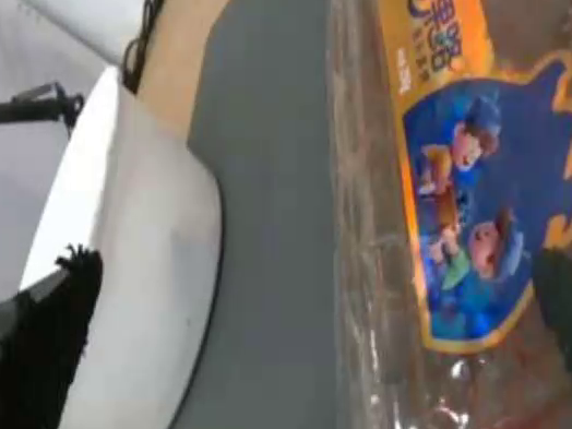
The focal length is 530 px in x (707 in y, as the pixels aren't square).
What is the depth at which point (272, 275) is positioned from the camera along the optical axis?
30.8 cm

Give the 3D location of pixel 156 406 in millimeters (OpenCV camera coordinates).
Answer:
(-81, 90, 325)

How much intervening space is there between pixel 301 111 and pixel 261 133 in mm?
49

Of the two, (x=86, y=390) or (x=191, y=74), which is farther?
(x=191, y=74)

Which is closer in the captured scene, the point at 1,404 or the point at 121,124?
the point at 1,404

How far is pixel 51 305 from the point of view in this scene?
0.333 feet

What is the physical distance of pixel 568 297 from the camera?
108mm

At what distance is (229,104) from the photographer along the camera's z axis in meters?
0.442

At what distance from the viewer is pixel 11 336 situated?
8.8cm

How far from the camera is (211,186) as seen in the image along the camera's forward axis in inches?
14.87

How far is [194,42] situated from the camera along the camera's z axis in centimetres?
59.5

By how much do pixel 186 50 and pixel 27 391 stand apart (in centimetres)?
55.2

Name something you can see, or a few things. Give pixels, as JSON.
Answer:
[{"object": "tray", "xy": [497, 204]}]

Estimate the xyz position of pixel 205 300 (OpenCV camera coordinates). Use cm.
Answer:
(-5.0, 4.1, 33.3)

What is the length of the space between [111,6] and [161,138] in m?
0.635

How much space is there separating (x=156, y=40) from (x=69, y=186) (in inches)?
14.10

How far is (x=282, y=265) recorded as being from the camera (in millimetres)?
303

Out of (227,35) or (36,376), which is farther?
(227,35)
